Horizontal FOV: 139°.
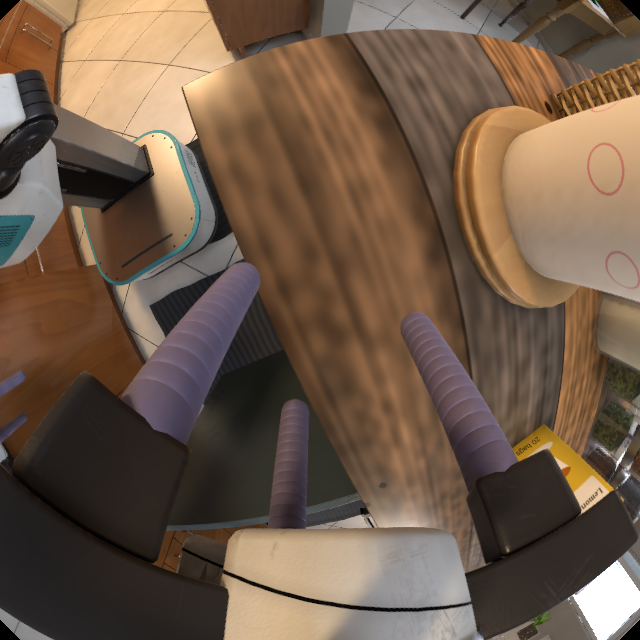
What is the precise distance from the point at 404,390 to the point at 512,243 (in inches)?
5.97

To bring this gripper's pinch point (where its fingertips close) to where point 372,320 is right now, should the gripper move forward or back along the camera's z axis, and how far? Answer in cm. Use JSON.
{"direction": "forward", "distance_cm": 5.6}

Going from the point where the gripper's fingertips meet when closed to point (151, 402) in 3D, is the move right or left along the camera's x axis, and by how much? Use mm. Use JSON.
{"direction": "left", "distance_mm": 30}

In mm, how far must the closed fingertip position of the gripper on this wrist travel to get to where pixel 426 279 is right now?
105

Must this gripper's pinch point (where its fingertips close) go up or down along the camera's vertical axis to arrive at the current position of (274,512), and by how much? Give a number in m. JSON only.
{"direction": "down", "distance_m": 0.074}

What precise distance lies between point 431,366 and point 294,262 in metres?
0.122

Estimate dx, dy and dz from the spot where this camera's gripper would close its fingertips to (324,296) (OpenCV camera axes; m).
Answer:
(0.004, -0.027, 0.049)

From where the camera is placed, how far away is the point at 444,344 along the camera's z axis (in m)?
0.100

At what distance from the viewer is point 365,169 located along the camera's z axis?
0.166 meters

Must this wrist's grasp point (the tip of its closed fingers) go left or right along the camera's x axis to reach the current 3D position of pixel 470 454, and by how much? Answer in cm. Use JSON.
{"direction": "right", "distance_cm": 4.3}

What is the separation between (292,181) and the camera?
0.546ft

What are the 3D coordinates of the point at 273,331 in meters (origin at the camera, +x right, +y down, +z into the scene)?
(-0.198, 0.049, 1.115)

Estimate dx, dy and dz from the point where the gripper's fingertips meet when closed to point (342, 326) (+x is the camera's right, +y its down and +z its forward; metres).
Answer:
(0.017, -0.006, 0.056)

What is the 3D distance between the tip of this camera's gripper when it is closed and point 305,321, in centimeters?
5.5

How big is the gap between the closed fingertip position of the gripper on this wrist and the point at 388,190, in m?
0.120

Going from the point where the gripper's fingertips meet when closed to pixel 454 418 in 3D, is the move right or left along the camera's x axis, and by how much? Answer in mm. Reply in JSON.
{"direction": "right", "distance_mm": 43}

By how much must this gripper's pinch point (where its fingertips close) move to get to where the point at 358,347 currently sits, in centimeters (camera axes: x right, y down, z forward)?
(3.0, 1.1, 6.1)

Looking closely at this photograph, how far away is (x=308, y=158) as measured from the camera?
0.162m

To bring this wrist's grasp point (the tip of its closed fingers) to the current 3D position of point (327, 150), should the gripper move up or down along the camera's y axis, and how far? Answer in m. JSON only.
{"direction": "up", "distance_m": 0.131}

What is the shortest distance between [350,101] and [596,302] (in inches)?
14.64
